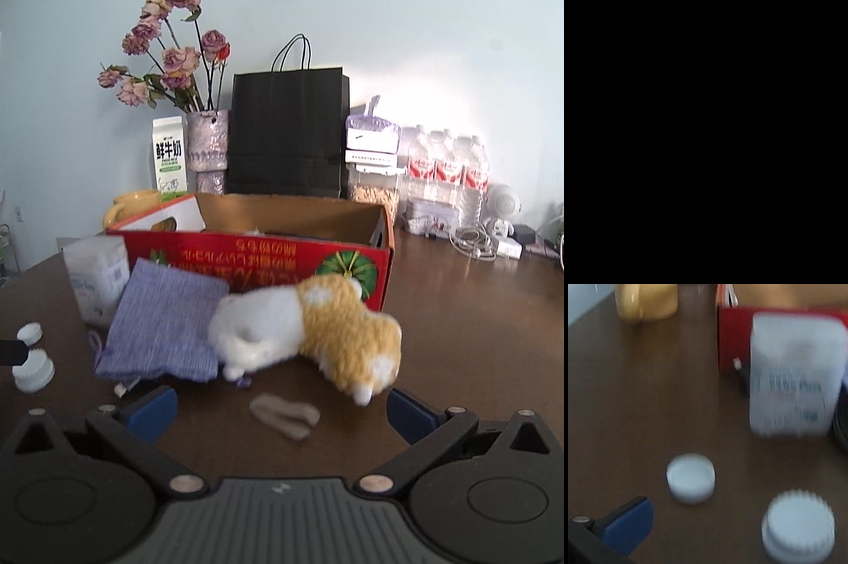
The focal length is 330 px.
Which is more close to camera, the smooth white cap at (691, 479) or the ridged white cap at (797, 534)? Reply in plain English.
The ridged white cap, it seems.
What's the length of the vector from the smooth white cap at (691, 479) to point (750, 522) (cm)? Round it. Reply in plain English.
4 cm or so.
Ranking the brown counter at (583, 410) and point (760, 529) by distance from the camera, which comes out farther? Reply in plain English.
I'd go with the brown counter at (583, 410).
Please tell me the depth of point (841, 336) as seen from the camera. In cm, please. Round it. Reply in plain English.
I'd estimate 20 cm.
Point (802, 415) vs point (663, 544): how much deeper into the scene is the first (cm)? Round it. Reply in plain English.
About 5 cm further away.
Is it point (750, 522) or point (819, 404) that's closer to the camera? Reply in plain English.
Point (750, 522) is in front.
